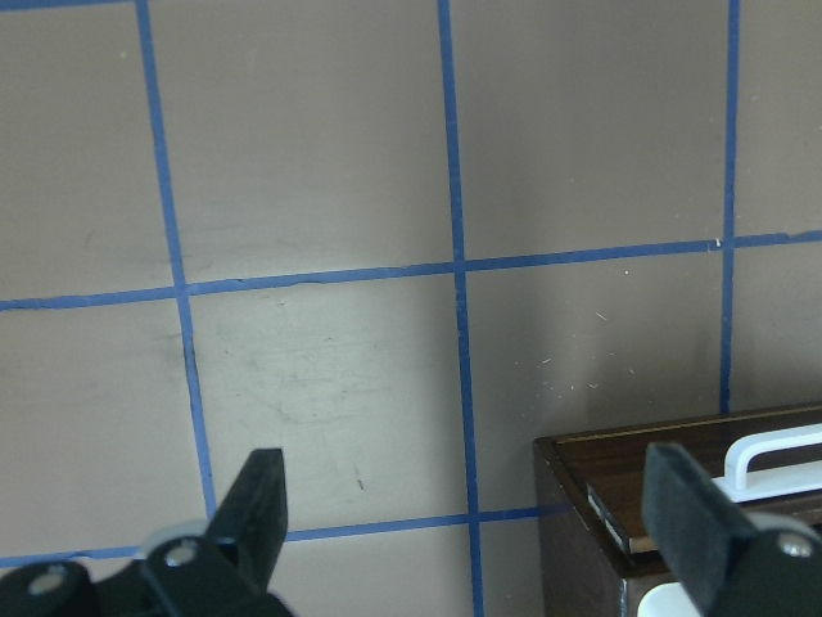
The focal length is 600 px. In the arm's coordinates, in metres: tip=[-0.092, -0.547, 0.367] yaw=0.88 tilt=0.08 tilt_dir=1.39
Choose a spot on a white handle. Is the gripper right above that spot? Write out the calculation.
White handle: at (740, 485)
Going straight down, the gripper lands at: (413, 281)
Error right in the image ≈ 0.208 m
Error up in the image ≈ -0.121 m
Image right, in the arm's axes = (cos(yaw), sin(yaw)) = (cos(0.88), sin(0.88)) = (0.637, 0.771)
Image up, in the arm's axes = (-sin(yaw), cos(yaw)) = (-0.771, 0.637)
Move = error right * image right + error up * image up = 0.208 * (0.637, 0.771) + (-0.121) * (-0.771, 0.637) = (0.226, 0.083) m
Target = tip + move = (-0.092, -0.547) + (0.226, 0.083) = (0.134, -0.464) m
Distance to move = sqrt(0.226^2 + 0.083^2) = 0.241 m
Lined up (within 0.02 m)? 0.241 >= 0.02, so no
